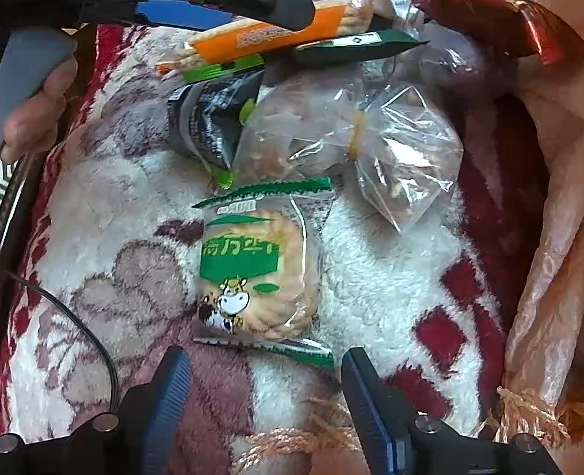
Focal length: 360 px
estimated 3D distance, the spot at pixel (206,86) to the spot at pixel (550,352) (mm)	185
depth of the floral blanket @ (132,291) (mm)	175
